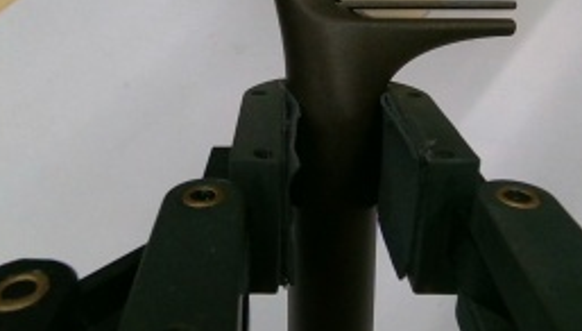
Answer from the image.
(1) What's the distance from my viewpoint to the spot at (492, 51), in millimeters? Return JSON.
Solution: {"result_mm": 249}
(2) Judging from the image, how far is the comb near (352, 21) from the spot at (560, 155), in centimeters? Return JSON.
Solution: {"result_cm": 17.4}
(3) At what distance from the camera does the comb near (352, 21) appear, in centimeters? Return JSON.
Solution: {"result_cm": 9.1}
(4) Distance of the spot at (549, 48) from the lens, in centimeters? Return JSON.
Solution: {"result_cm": 24.7}
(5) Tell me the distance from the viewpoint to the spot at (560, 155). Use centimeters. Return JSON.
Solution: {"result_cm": 22.2}
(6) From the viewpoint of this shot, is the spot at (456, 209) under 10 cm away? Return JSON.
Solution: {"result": true}
